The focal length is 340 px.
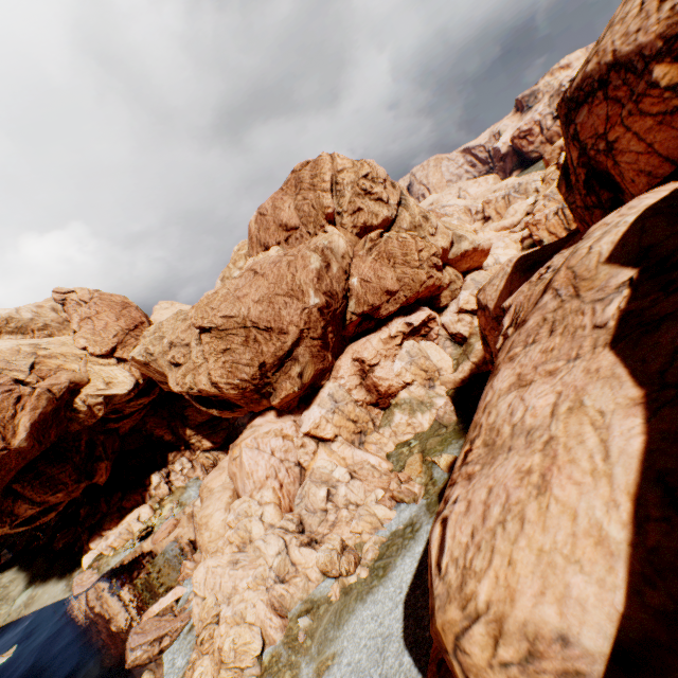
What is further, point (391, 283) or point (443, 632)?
point (391, 283)

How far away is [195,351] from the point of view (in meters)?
37.0

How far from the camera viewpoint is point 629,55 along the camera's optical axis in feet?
34.8

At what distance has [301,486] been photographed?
110 ft

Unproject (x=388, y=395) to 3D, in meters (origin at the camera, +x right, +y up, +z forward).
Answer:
(5.96, -6.85, 41.00)

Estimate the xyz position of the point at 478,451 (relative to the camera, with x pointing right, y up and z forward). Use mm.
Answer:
(3490, -2826, 8492)

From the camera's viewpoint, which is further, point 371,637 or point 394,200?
point 394,200

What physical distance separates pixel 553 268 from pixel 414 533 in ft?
69.5

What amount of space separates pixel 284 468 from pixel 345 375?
40.9ft

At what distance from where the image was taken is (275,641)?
22766 mm

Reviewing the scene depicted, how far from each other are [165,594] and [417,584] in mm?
29840

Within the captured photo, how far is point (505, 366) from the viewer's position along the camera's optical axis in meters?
9.99

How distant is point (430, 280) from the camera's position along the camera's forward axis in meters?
44.7

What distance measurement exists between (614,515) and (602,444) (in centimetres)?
113

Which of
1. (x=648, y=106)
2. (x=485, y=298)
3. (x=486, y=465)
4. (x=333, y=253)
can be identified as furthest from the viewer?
(x=333, y=253)

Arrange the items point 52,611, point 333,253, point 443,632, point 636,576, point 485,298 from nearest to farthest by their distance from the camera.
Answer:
point 636,576
point 443,632
point 485,298
point 333,253
point 52,611

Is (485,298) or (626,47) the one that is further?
(485,298)

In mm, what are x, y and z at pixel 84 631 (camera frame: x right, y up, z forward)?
(-27549, -31673, 36656)

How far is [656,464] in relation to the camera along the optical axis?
510 cm

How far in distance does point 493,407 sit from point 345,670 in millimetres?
19582

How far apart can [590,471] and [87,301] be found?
70823mm

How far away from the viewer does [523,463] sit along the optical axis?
687 cm

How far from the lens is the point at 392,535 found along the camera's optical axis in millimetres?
26781
